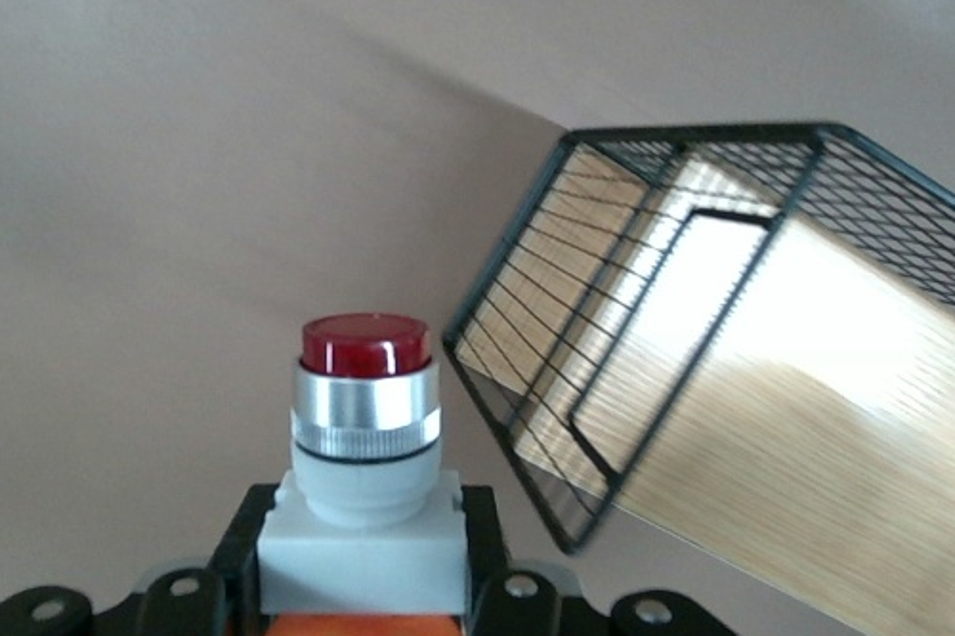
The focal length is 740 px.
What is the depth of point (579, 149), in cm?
44.5
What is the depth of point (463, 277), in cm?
46.7
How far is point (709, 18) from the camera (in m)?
0.453
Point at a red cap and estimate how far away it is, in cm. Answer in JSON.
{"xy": [365, 346], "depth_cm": 13.1}
